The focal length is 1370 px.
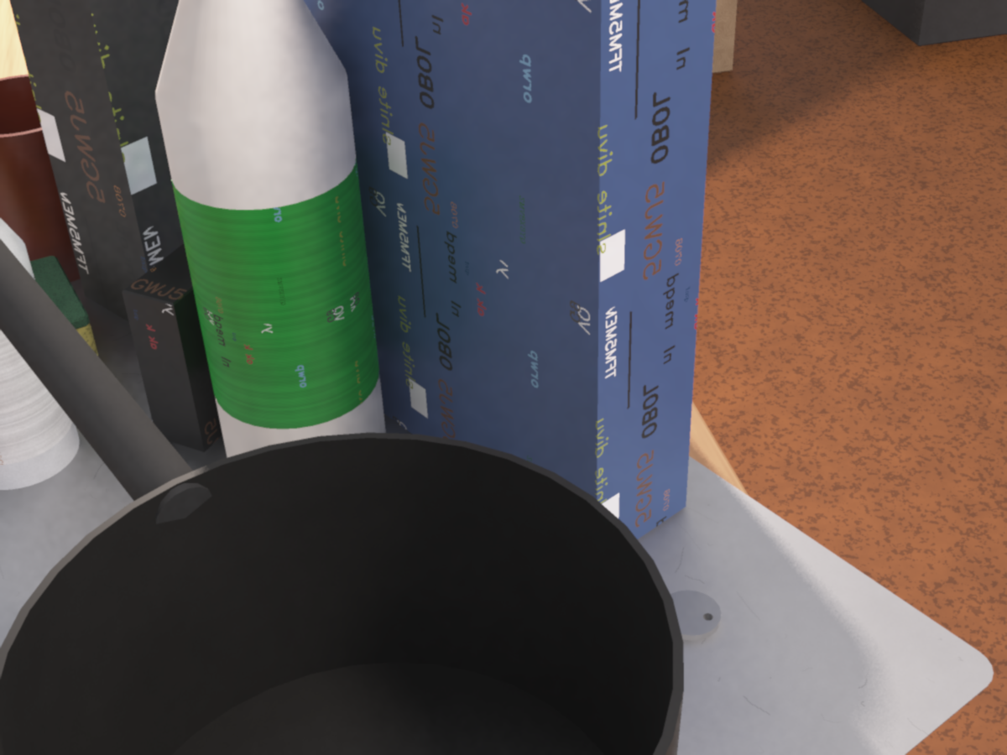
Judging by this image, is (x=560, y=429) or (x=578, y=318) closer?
(x=578, y=318)

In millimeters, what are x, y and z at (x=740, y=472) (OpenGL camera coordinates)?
(316, -127, -1825)

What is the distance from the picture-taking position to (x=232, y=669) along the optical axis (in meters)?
0.51

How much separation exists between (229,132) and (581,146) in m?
0.14

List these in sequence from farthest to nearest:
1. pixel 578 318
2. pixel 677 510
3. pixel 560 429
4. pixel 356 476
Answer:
pixel 677 510
pixel 560 429
pixel 578 318
pixel 356 476

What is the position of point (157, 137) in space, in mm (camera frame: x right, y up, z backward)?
(-171, 119, -676)

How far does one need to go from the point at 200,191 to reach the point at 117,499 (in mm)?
168

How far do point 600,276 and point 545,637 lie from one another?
0.13 metres

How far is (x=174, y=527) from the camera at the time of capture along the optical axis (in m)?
0.47

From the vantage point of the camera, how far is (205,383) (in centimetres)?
64.1

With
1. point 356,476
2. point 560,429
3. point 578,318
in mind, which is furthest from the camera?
point 560,429

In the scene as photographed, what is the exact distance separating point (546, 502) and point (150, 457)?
5.36 inches

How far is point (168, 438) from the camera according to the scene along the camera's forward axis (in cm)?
66.1

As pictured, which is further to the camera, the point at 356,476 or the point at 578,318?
the point at 578,318

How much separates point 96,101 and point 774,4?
2.71m

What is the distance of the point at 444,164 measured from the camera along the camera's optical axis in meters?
0.54

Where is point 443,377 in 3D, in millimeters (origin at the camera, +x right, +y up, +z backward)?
(-27, 0, -613)

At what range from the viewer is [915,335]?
6.776ft

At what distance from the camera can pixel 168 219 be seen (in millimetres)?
701

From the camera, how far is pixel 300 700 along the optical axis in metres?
0.53

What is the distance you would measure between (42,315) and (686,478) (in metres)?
0.28

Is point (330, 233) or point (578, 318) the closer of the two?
point (578, 318)

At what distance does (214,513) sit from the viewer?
47.5cm
